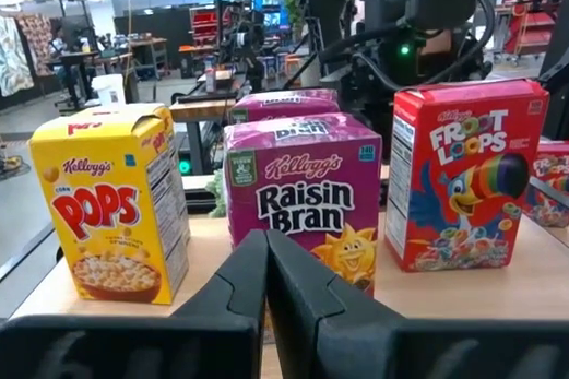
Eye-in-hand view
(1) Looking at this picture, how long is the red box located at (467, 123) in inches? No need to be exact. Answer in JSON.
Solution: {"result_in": 5}
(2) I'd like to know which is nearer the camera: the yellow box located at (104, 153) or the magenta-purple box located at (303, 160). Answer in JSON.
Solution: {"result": "magenta-purple box"}
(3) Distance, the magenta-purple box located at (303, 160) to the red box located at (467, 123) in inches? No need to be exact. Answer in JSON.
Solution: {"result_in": 5}
